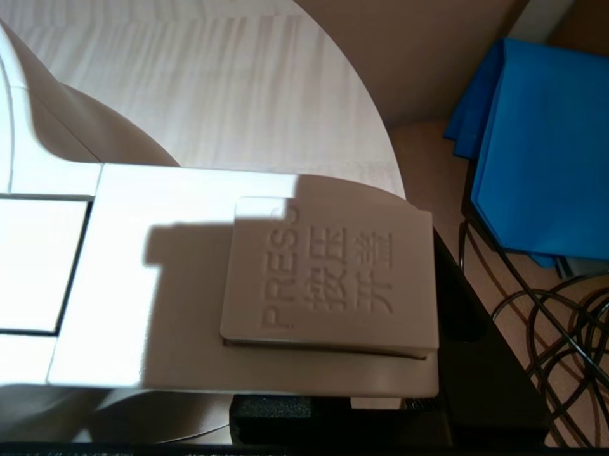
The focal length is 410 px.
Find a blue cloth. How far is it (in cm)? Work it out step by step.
Position in the image: (587, 128)
Edge pixels: (558, 254), (597, 56)
Size in pixels = sqrt((597 - 558)^2 + (254 - 56)^2) = 202 px
Physical size ≈ 23.9 cm
Depth = focal length * physical size / size in pixels = 410 * 23.9 / 202 = 48.5 cm
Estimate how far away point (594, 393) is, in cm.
48.9
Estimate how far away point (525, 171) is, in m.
0.47
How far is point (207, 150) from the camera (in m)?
0.26
